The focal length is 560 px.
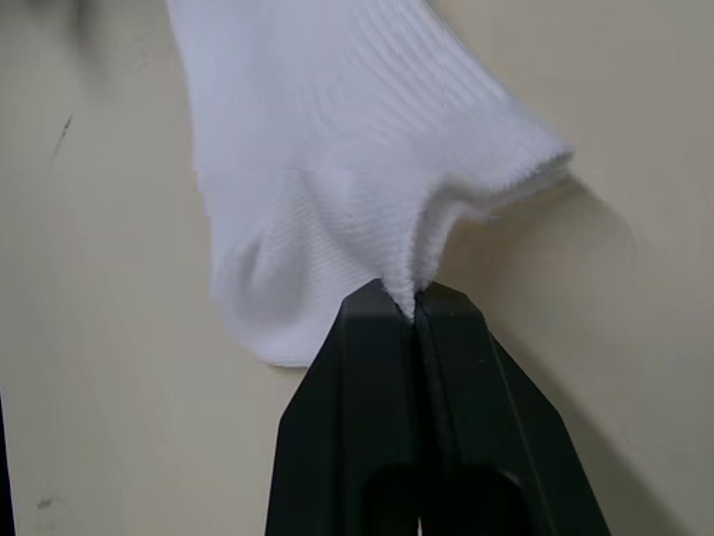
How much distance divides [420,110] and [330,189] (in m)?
0.030

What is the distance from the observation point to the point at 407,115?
126mm

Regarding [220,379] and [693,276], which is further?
[220,379]

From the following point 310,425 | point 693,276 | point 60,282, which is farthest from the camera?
point 60,282

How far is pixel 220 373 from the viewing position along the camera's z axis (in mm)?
139

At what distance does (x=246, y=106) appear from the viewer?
6.30 inches

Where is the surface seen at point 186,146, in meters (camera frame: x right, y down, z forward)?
(-0.055, -0.039, 0.176)

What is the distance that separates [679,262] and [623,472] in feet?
0.143

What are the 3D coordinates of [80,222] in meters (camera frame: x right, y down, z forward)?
(-0.091, -0.015, 0.181)

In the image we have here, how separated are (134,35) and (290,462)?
0.660 feet

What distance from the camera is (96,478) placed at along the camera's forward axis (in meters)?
0.143

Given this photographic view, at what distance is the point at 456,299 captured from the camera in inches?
3.34

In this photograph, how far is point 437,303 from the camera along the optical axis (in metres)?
0.083

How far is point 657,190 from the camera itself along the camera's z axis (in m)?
0.120

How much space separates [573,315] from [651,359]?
16 millimetres

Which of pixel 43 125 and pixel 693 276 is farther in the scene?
pixel 43 125

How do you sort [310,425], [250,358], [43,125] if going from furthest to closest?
[43,125] > [250,358] > [310,425]

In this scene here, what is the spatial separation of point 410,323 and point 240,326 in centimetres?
6.4

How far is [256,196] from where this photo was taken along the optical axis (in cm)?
14.3

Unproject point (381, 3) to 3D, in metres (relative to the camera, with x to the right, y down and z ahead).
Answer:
(0.007, -0.072, 0.149)

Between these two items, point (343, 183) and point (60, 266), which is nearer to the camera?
point (343, 183)

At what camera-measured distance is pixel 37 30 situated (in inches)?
9.30
